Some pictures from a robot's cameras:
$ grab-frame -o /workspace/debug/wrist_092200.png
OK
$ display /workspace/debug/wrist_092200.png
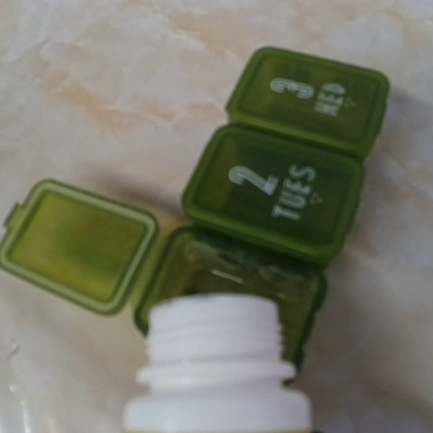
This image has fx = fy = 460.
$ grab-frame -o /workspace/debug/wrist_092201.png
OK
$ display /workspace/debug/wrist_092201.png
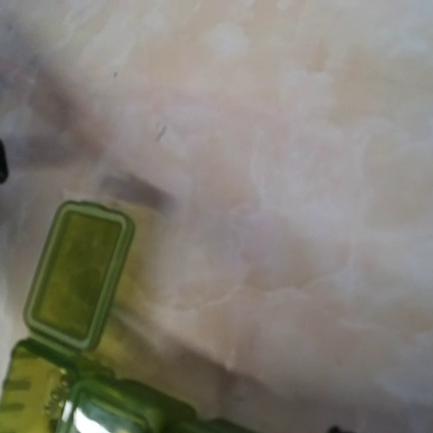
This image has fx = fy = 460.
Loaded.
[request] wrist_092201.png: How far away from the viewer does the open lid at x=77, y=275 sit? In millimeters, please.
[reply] I'd estimate 129 millimeters.
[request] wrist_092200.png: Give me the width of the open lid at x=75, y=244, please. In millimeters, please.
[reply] 29 millimeters wide.
